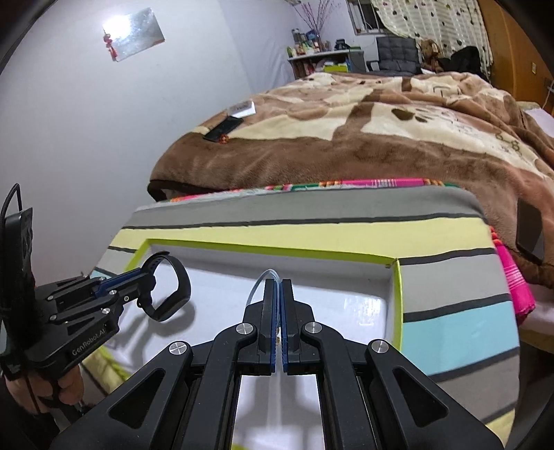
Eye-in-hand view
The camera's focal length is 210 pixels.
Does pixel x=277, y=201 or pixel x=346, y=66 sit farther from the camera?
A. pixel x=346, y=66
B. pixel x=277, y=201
A
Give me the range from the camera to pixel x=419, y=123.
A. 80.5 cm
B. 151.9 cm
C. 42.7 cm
C
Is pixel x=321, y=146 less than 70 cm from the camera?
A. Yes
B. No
A
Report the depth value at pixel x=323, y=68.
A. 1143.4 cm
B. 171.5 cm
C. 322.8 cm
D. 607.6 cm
B
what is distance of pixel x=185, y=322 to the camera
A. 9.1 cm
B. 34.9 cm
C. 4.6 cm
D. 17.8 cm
D
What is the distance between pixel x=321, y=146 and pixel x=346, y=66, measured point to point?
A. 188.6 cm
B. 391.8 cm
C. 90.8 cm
A
